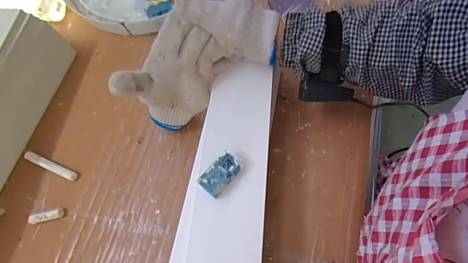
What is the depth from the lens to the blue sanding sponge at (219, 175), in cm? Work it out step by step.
Edges: (236, 156), (205, 191)
Physical size across the line of sight ≈ 5.4 cm
Size in the image = √((236 - 205)² + (191 - 156)²) = 47 px
Focal length ≈ 290 px
Distance from the camera = focal length × physical size / size in the image = 290 × 5.4 / 47 = 33.3 cm
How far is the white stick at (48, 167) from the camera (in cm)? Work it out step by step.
Edges: (24, 153), (78, 179)
Physical size across the line of sight ≈ 9.0 cm
Size in the image = √((78 - 24)² + (179 - 153)²) = 60 px
Distance from the camera = focal length × physical size / size in the image = 290 × 9.0 / 60 = 43.5 cm
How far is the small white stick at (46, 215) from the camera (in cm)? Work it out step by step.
Edges: (27, 221), (65, 211)
Physical size across the line of sight ≈ 5.5 cm
Size in the image = √((65 - 27)² + (221 - 211)²) = 39 px
Distance from the camera = focal length × physical size / size in the image = 290 × 5.5 / 39 = 40.9 cm
